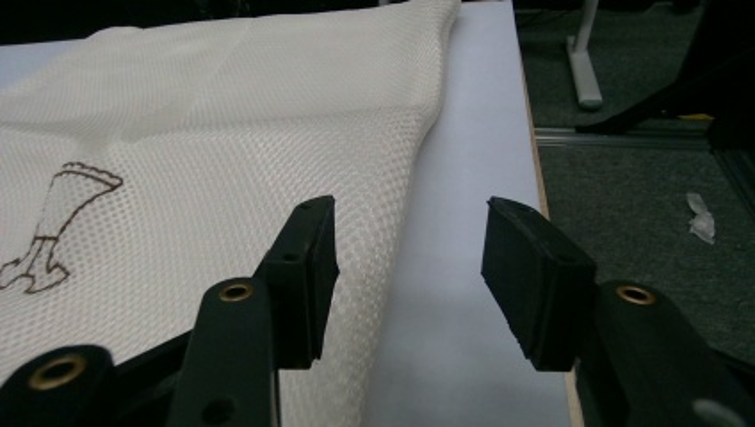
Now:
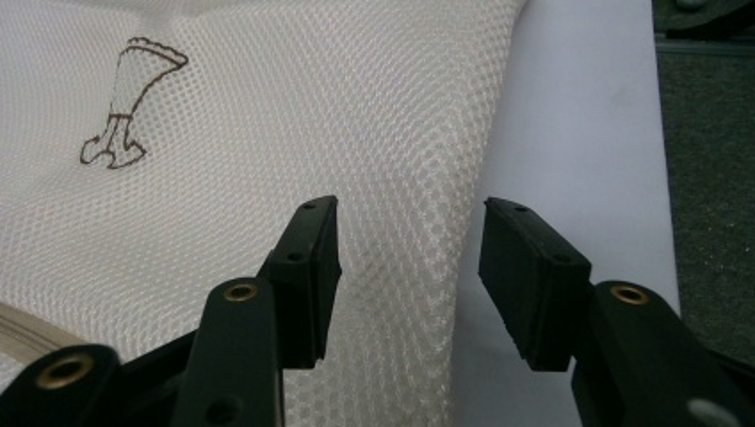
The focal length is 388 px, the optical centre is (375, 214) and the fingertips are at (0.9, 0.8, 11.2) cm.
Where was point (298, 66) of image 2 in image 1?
[231, 185]
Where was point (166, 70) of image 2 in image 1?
[99, 192]
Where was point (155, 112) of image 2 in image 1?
[84, 234]
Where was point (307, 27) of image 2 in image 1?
[241, 150]
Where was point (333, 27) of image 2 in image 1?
[265, 150]
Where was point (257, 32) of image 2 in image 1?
[194, 155]
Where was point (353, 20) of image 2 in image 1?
[282, 145]
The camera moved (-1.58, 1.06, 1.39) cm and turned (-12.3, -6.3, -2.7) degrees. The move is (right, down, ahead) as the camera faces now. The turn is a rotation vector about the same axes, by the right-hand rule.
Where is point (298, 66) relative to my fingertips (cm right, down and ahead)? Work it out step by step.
Match in image 1: (231, 185)
Lens distortion: small
With the camera's turn undone = (231, 185) rotated by (12.3, 6.3, 2.7) degrees = (277, 95)
Disparity in y = 95 - 66 = 29 px
Pixels from centre = 95 - 214 = -119 px
Depth = (focal length * move down - pixels from centre * move ahead) / disparity = (388 * 1.06 - (-119) * 1.39) / 29 = (411.28 - (-165.41)) / 29 = 576.69 / 29 = 19.9 cm
Right of the camera = (x - centre x) * depth / focal length = (298 - 375) * 19.9 / 388 = -3.9 cm
Down from the camera = (y - centre y) * depth / focal length = (66 - 214) * 19.9 / 388 = -7.6 cm
Offset = (right, down, depth) - fingertips = (-3.9, -7.6, 19.9) - (0.9, 0.8, 11.2) = (-4.8, -8.4, 8.7) cm
Between the fingers? no
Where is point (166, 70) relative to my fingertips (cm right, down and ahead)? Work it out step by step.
Match in image 1: (99, 192)
Lens distortion: small
With the camera's turn undone = (99, 192) rotated by (12.3, 6.3, 2.7) degrees = (153, 99)
Disparity in y = 99 - 70 = 29 px
Pixels from centre = 99 - 214 = -115 px
Depth = (focal length * move down - pixels from centre * move ahead) / disparity = (388 * 1.06 - (-115) * 1.39) / 29 = (411.28 - (-159.85)) / 29 = 571.13 / 29 = 19.7 cm
Right of the camera = (x - centre x) * depth / focal length = (166 - 375) * 19.7 / 388 = -10.6 cm
Down from the camera = (y - centre y) * depth / focal length = (70 - 214) * 19.7 / 388 = -7.3 cm
Offset = (right, down, depth) - fingertips = (-10.6, -7.3, 19.7) - (0.9, 0.8, 11.2) = (-11.5, -8.1, 8.5) cm
Between the fingers? no
